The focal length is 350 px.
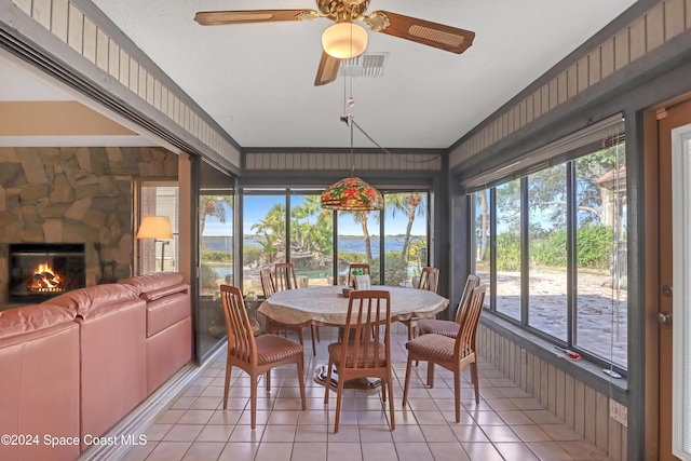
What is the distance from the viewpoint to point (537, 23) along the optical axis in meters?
1.97

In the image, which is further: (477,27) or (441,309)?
(441,309)

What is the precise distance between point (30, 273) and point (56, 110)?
88.6 inches

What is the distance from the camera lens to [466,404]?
9.09 feet

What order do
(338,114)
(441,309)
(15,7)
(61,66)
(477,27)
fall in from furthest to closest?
(338,114) > (441,309) > (477,27) > (61,66) > (15,7)

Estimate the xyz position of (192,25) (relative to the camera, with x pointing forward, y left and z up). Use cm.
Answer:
(202, 89, 120)

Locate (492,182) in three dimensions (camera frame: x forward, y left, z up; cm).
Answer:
(389, -166, 53)

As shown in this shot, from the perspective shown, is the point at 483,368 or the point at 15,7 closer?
the point at 15,7

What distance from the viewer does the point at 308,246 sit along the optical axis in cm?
516

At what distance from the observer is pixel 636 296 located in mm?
1905

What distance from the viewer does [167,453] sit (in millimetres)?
2125

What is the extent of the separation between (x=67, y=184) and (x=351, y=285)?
13.1ft

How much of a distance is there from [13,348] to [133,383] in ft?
3.44

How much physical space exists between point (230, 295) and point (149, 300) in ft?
2.22

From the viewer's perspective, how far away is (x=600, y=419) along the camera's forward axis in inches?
85.0

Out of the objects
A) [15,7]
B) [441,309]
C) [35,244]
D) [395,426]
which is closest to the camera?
[15,7]

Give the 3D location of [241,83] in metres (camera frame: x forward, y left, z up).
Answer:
(2.80, 0.84, 1.19)

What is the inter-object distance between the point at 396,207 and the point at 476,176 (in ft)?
4.35

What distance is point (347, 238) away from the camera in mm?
5133

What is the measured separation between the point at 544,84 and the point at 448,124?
129cm

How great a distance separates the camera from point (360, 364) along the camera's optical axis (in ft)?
7.95

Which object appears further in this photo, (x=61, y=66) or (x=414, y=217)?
(x=414, y=217)

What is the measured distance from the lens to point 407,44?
221cm
